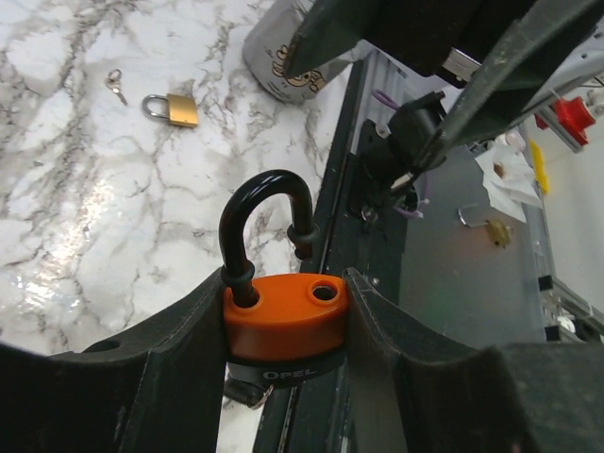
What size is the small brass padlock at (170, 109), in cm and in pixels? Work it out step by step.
Real size ≈ 5.8 cm
Opposite edges: (141, 105), (196, 113)
Apparent size = √((196 − 141)² + (113 − 105)²) = 56 px
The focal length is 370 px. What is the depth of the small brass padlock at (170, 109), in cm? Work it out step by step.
Distance from the camera = focal length × real size ÷ apparent size = 370 × 5.8 ÷ 56 = 38.3 cm
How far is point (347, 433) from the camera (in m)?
0.392
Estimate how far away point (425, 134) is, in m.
0.460
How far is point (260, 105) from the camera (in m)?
0.502
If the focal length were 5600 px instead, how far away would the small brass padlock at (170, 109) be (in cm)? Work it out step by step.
Distance from the camera = focal length × real size ÷ apparent size = 5600 × 5.8 ÷ 56 = 580.0 cm
